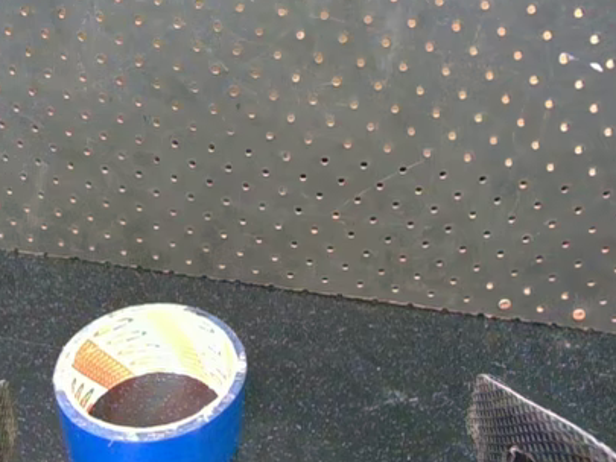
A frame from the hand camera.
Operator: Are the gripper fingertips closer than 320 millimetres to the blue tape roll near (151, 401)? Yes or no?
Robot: Yes
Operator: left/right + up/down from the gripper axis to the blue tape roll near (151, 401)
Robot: Left 53 millimetres and down 141 millimetres
